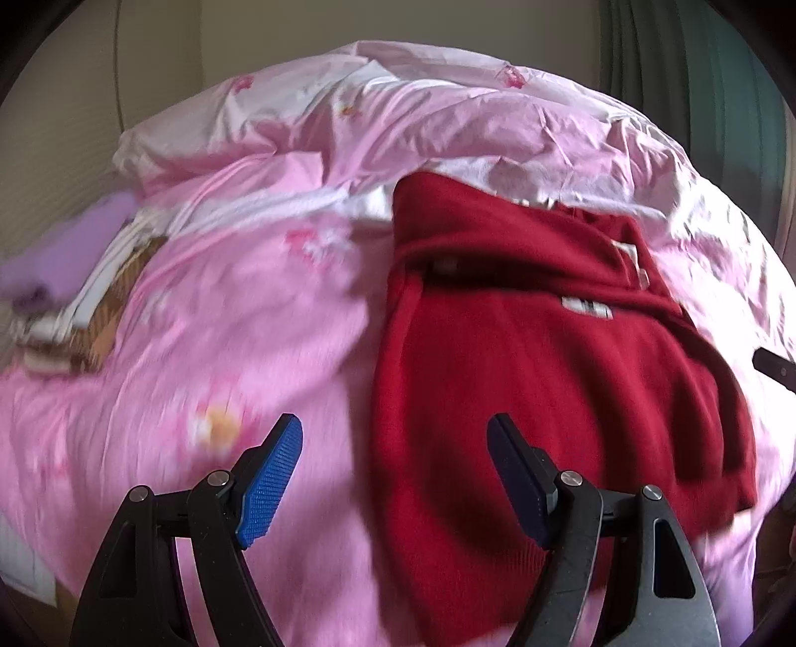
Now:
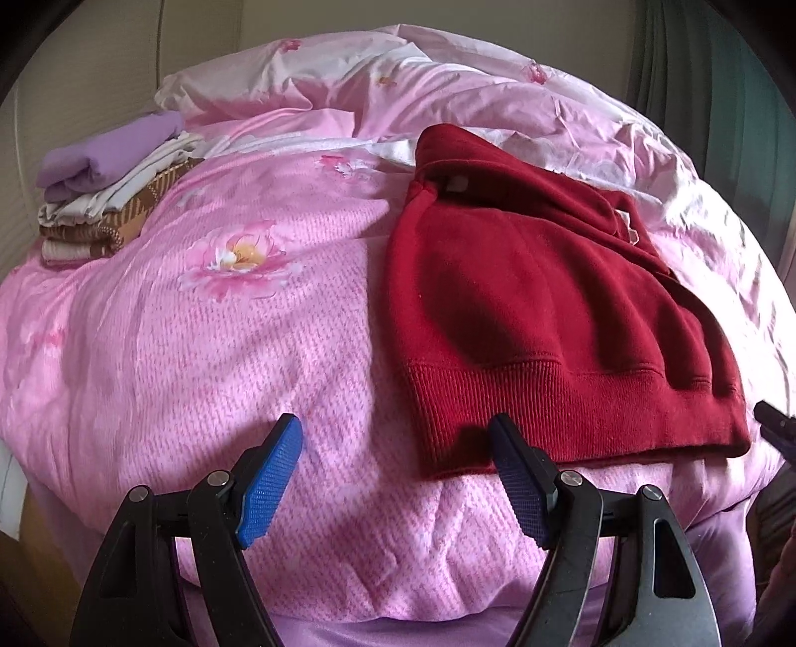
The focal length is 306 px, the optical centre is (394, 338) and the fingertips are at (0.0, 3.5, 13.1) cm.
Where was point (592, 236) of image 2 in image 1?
[599, 298]
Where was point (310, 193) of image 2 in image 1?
[277, 304]
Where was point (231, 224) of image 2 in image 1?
[196, 379]
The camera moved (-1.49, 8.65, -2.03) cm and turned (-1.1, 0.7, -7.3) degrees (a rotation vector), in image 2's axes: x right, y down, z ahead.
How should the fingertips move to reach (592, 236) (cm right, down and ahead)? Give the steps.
Match in image 1: (599, 298)
Lens distortion: too large to triangulate
Estimated depth ≈ 24.2 cm
Right of the camera ≈ 19.5 cm
Down from the camera ≈ -10.0 cm
From the fingertips = (right, down, depth) − fingertips = (19.5, -10.0, 24.2) − (0.0, 3.5, 13.1) = (19.5, -13.5, 11.1) cm
Between the fingers? no
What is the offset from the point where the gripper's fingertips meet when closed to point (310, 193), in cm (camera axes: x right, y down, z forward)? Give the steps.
Match in image 1: (277, 304)
Lens distortion: too large to triangulate
Estimated depth ≈ 24.6 cm
Right of the camera ≈ -7.5 cm
Down from the camera ≈ -13.0 cm
From the fingertips = (right, down, depth) − fingertips = (-7.5, -13.0, 24.6) − (0.0, 3.5, 13.1) = (-7.5, -16.5, 11.5) cm
Between the fingers? no
